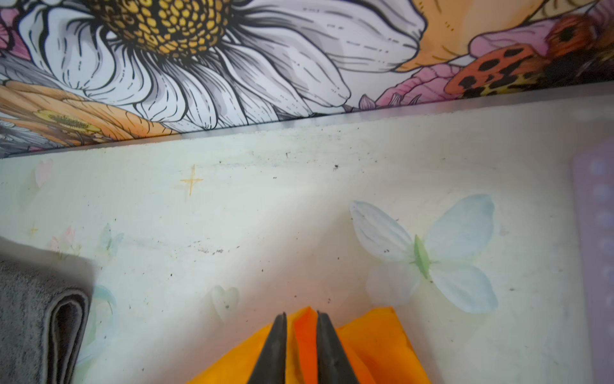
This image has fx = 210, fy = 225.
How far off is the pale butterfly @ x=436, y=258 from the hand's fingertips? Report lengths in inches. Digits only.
5.1
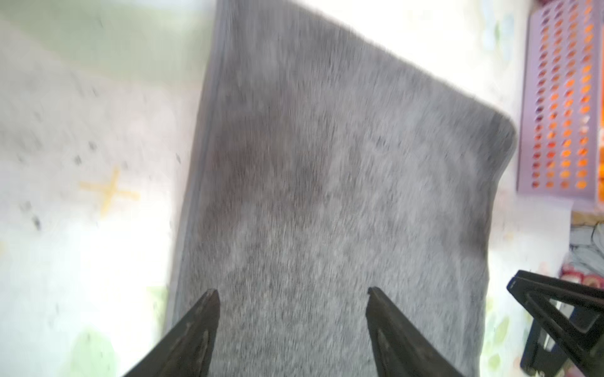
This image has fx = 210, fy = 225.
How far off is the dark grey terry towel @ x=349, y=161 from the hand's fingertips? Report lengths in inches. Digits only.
5.5
